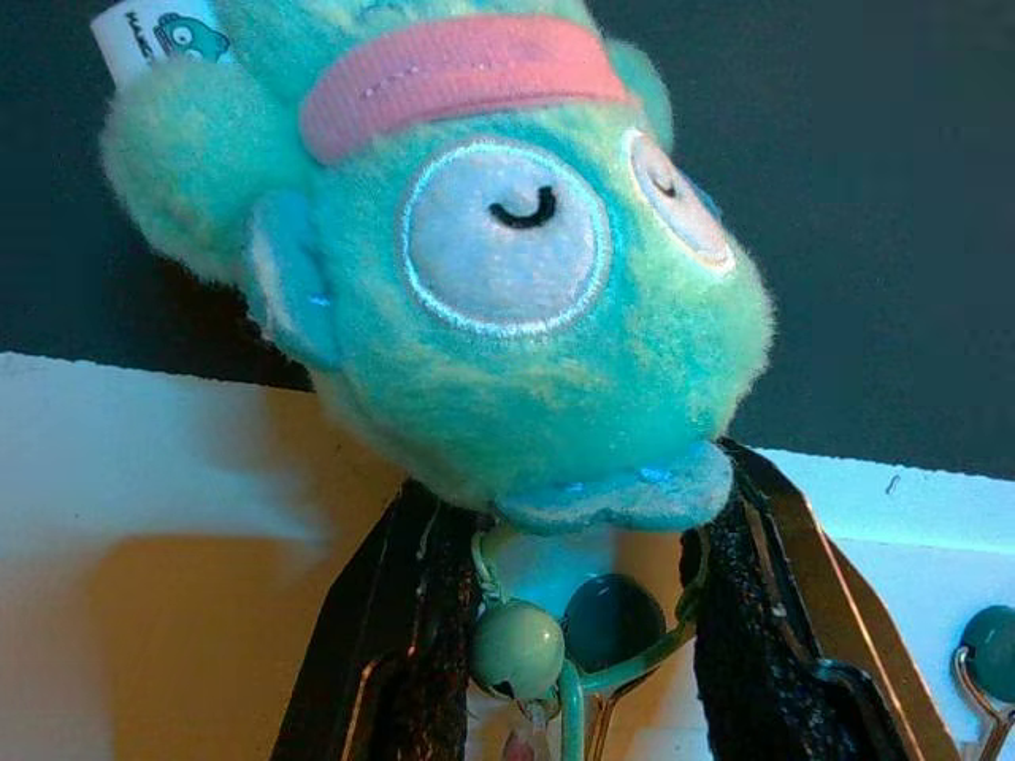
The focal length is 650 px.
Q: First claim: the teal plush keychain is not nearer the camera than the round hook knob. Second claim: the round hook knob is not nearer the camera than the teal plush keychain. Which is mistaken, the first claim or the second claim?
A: The first claim
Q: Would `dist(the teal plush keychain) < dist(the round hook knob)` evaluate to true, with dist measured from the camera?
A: Yes
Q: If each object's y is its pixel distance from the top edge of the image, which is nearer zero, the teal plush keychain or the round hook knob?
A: The teal plush keychain
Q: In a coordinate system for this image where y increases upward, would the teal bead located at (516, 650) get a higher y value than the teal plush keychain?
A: No
